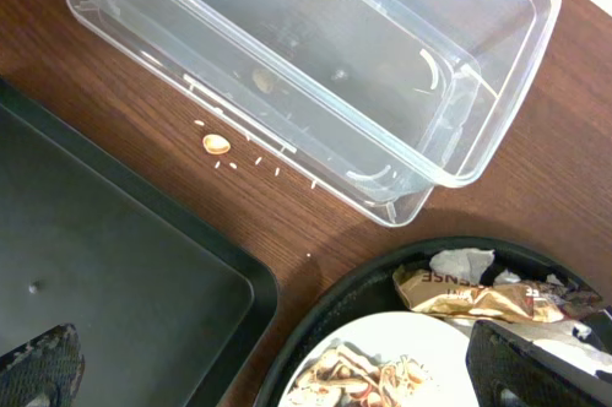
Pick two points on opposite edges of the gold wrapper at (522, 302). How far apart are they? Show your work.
Real size ≈ 15.3 cm
Edges: (397, 289), (596, 310)
Size in pixels = sqrt((596 - 397)^2 + (310 - 289)^2) = 200 px
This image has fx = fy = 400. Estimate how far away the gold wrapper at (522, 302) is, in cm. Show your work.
Distance = focal length * real size / size in pixels = 400 * 15.3 / 200 = 30.6 cm
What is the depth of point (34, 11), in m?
0.30
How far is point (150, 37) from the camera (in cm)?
31.1
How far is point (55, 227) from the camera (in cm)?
27.1
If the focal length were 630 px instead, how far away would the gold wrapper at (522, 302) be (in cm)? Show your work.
Distance = focal length * real size / size in pixels = 630 * 15.3 / 200 = 48.2 cm
